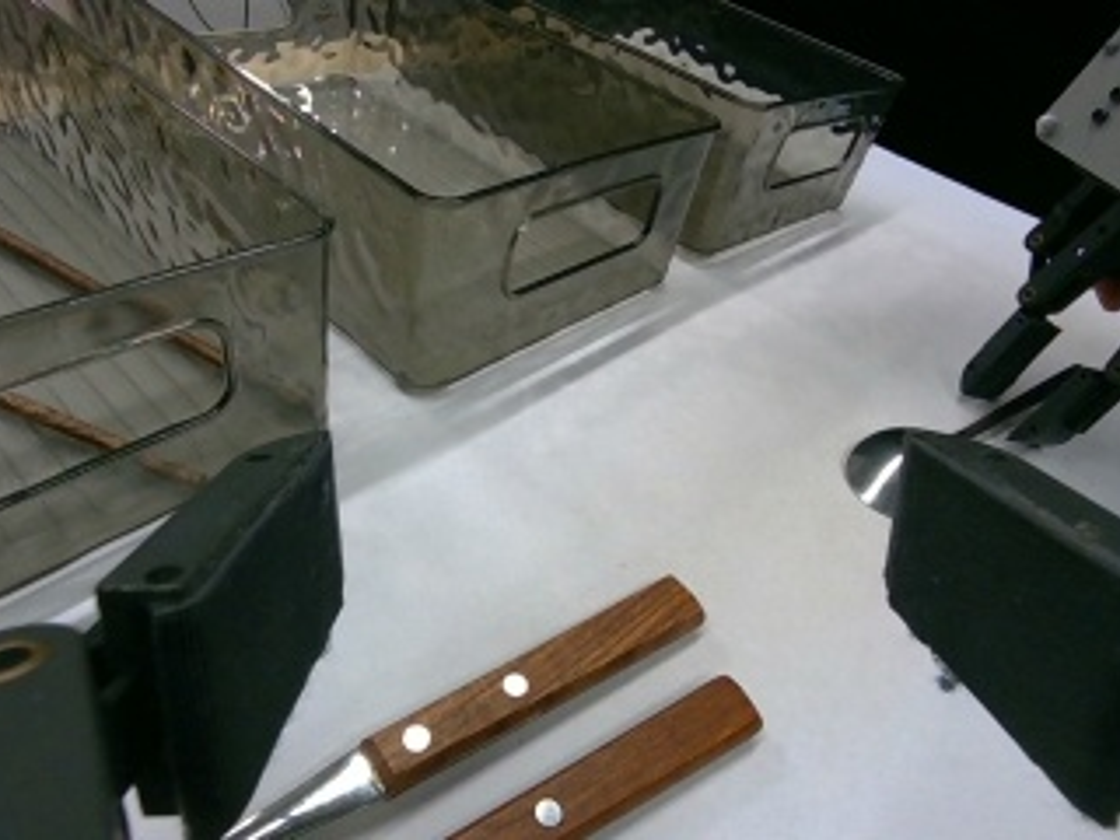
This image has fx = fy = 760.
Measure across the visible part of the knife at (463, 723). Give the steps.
True span: about 1.2 cm
Edge pixels: (449, 697), (475, 746)
Span in pixels = sqrt((475 - 449)^2 + (746 - 697)^2) = 55 px
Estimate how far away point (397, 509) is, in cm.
22.8
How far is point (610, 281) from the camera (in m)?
0.314
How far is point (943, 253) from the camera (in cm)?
43.6
